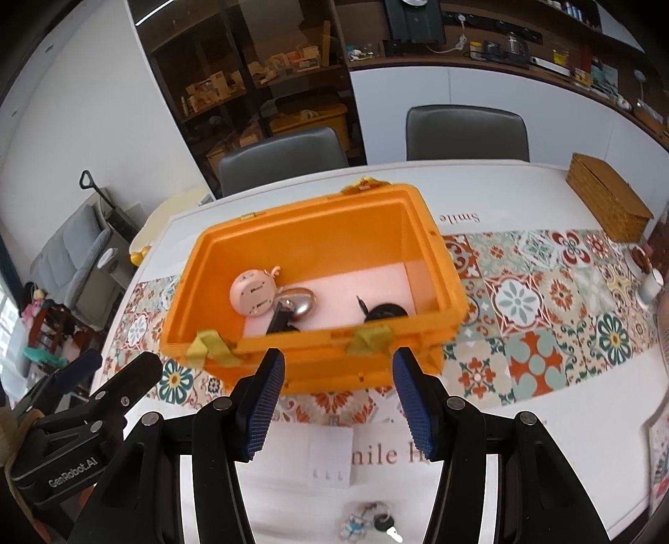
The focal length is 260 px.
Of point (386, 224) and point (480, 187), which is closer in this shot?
point (386, 224)

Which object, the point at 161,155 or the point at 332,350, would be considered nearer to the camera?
the point at 332,350

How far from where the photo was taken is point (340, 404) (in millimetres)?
292

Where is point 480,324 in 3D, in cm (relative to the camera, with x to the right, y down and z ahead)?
(19.3, 5.0, 31.0)

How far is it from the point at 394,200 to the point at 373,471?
31.7 cm

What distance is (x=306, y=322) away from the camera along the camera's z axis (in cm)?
35.8

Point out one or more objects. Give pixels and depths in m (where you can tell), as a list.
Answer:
- orange bin [259, 225]: 0.315 m
- keys [384, 522]

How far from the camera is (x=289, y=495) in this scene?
0.752 ft

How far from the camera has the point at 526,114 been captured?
0.728m

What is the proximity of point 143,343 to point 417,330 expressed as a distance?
529mm

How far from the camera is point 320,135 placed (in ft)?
1.944

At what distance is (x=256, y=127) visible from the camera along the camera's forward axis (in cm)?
109.7

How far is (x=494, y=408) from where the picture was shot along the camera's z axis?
242 millimetres

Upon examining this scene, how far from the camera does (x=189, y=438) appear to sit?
2.48 inches

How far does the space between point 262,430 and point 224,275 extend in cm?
30.2

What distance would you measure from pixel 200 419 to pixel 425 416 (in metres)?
0.072

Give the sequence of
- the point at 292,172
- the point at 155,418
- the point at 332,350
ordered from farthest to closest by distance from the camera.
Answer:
the point at 292,172 → the point at 332,350 → the point at 155,418

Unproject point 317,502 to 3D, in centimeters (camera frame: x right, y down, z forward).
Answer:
(-2.4, 24.5, 22.0)
